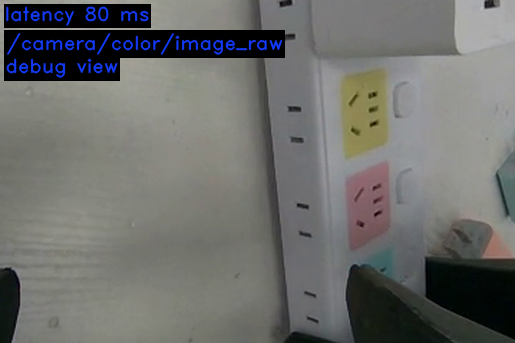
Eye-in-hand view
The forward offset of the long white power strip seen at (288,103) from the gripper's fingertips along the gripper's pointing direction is 4 inches.
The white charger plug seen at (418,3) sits 4 inches from the gripper's fingertips.
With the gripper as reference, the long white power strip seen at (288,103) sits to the right.
